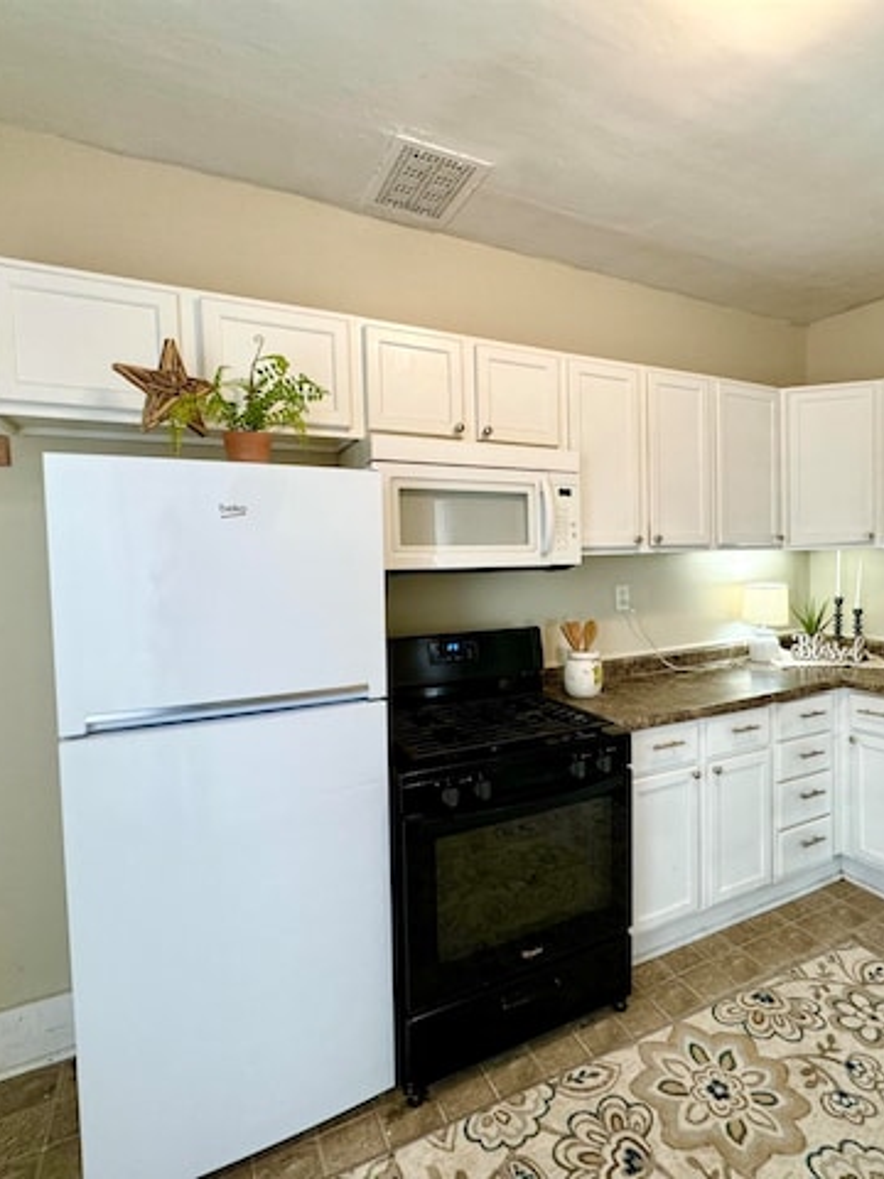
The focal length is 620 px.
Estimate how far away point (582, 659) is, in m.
2.562
